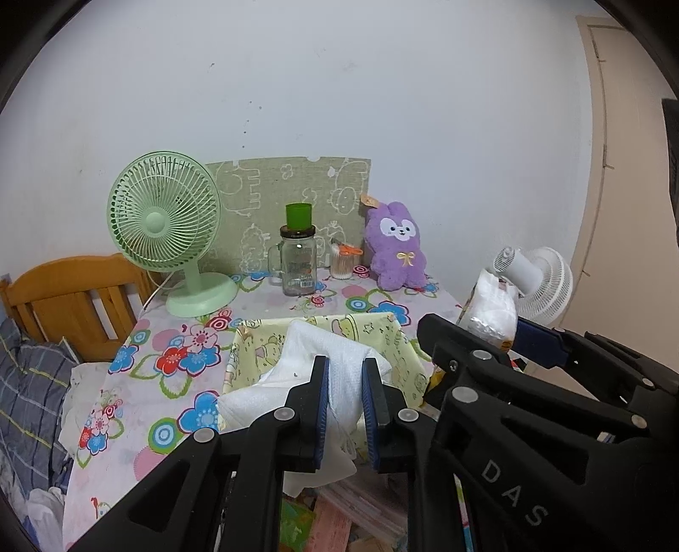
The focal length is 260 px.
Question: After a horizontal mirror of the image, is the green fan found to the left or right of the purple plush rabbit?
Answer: right

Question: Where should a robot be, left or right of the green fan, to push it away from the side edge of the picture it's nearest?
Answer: left

